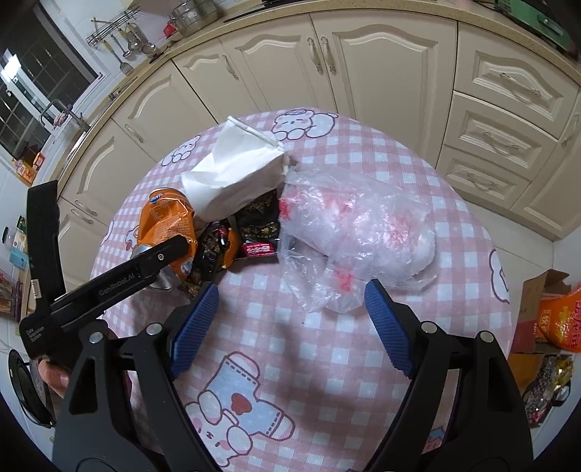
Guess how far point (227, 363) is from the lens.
Roughly 0.156 m.
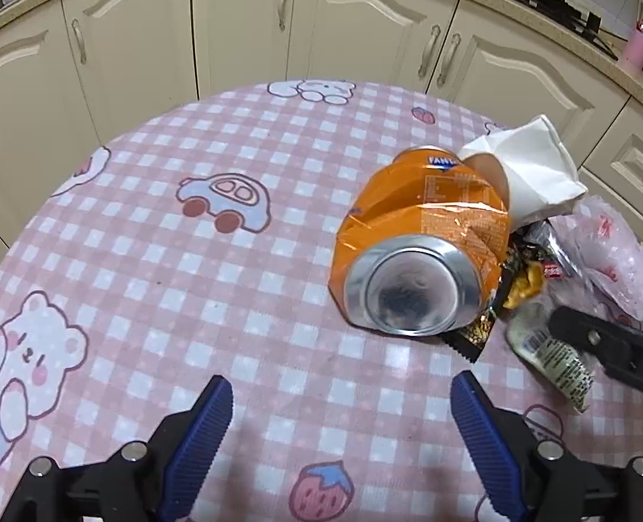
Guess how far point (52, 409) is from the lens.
Roughly 0.134 m.
